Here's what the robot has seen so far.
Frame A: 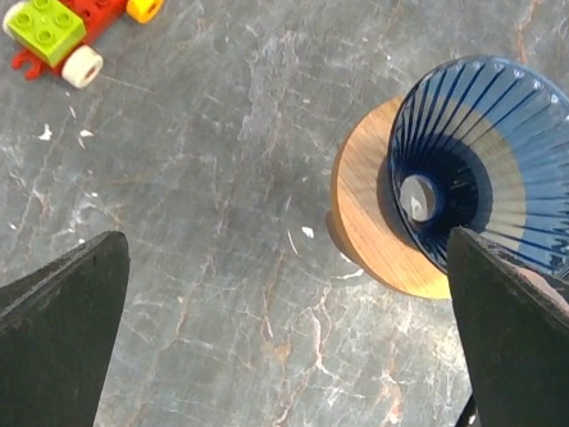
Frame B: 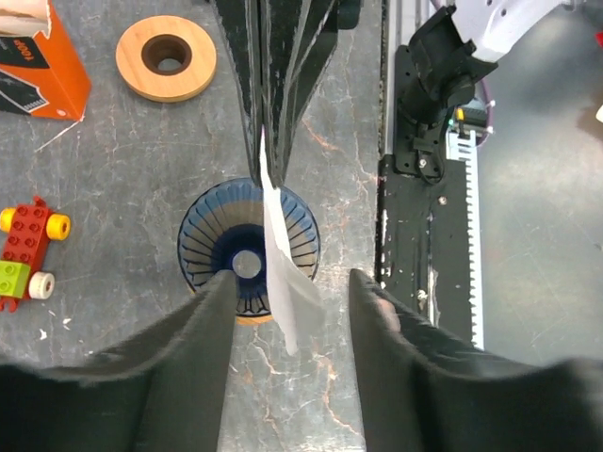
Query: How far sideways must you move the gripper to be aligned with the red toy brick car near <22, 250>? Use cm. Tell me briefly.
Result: Estimate: 27.5 cm left.
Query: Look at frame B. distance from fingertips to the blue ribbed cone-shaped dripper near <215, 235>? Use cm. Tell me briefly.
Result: Estimated at 17.0 cm.
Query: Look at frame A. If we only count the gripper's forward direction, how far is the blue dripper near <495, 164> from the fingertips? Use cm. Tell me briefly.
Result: About 9.1 cm, forward only.
